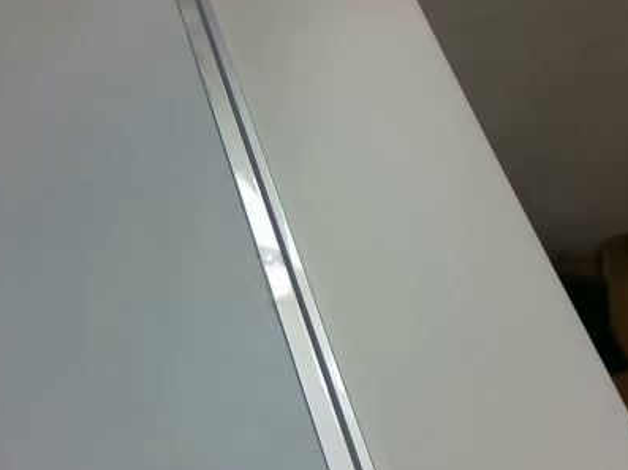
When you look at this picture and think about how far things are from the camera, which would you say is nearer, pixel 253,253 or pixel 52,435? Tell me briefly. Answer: Closer: pixel 52,435
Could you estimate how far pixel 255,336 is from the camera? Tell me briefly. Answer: It's 41.4 cm away.
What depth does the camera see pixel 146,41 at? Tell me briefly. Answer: Looks like 53.4 cm.
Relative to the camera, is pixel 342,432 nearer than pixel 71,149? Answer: yes
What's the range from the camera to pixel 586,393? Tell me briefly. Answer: Approximately 41.0 cm.
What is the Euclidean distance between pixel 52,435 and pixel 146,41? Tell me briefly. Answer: The distance is about 24.7 cm.
